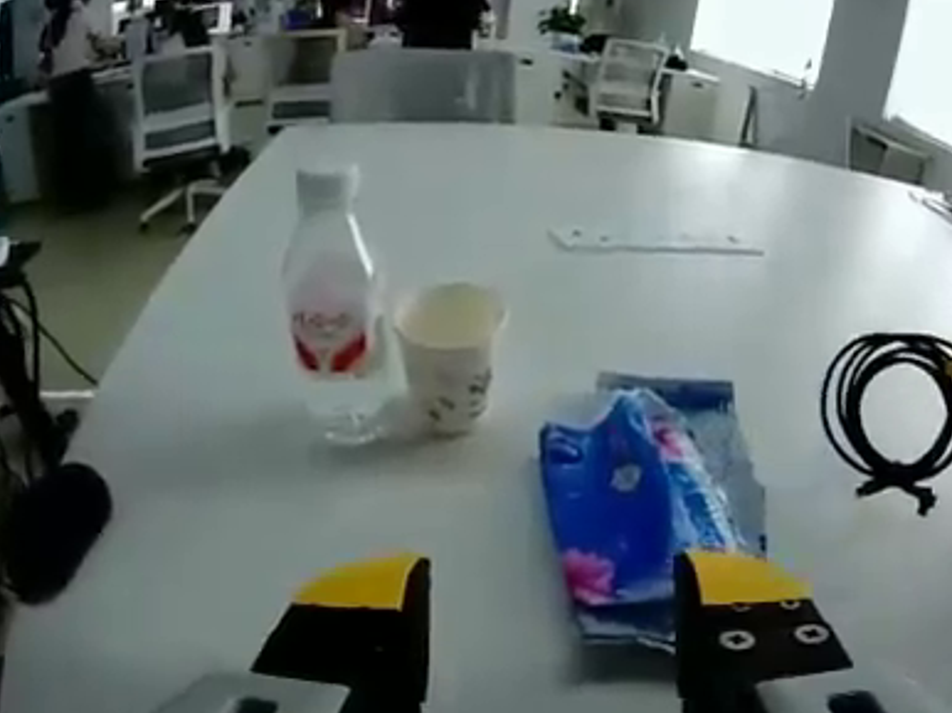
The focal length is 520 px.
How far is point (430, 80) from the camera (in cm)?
104.3
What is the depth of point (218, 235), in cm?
51.5
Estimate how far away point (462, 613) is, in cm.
22.9
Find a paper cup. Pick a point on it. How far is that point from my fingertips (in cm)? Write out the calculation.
Where the fingertips would meet: pixel (543, 533), depth ~ 12.4 cm
Paper cup: pixel (447, 324), depth ~ 31.9 cm
Ahead = object depth - fingertip depth = 31.9 - 12.4 = 19.5 cm
Right of the fingertips ~ -6.3 cm
Down from the fingertips ~ -5.5 cm
Straight-line distance = sqrt(ahead**2 + right**2 + down**2) = sqrt(19.5**2 + (-6.3)**2 + (-5.5)**2) = 21.2 cm
